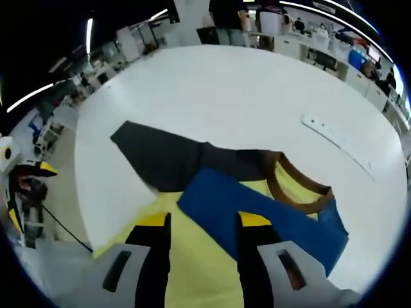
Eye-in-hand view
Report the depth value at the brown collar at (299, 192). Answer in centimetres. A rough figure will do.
18 cm
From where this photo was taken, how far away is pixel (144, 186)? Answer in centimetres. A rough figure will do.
25 cm
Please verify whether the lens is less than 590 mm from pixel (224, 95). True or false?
true
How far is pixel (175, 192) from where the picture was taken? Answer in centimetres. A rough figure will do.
23 cm
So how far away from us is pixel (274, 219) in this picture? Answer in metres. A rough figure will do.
0.17 m
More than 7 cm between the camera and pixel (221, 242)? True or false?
true
